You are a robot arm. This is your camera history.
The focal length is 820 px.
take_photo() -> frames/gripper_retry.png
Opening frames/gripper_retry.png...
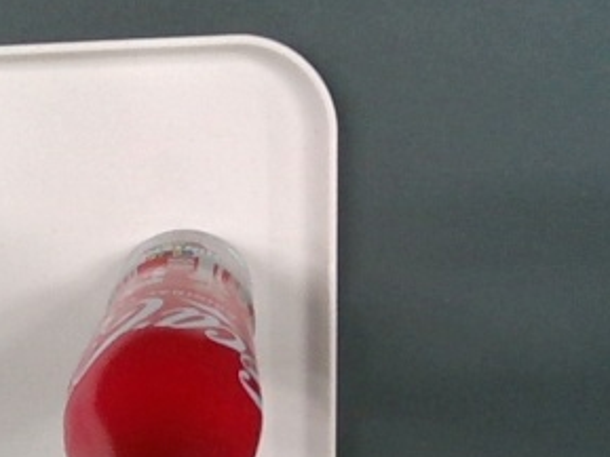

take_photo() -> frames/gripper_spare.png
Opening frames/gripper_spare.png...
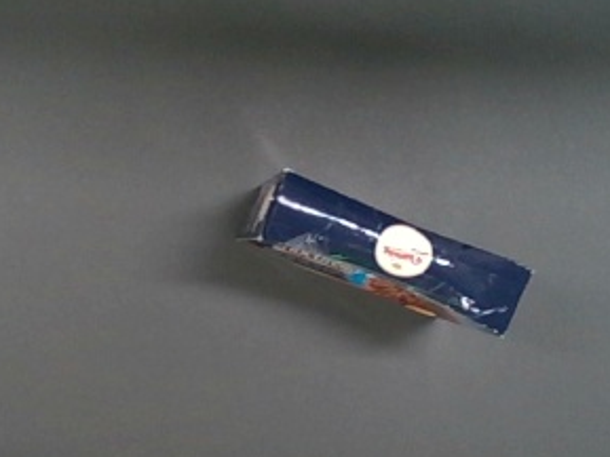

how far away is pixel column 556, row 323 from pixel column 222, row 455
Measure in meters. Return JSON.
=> {"estimate_m": 0.260}
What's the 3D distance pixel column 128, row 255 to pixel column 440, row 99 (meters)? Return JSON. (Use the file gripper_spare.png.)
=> {"estimate_m": 0.248}
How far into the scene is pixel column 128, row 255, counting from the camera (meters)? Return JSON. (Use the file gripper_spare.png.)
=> {"estimate_m": 0.563}
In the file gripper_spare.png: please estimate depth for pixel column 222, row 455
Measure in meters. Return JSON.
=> {"estimate_m": 0.570}
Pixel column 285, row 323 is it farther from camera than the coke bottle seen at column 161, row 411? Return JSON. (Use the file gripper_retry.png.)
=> {"estimate": true}
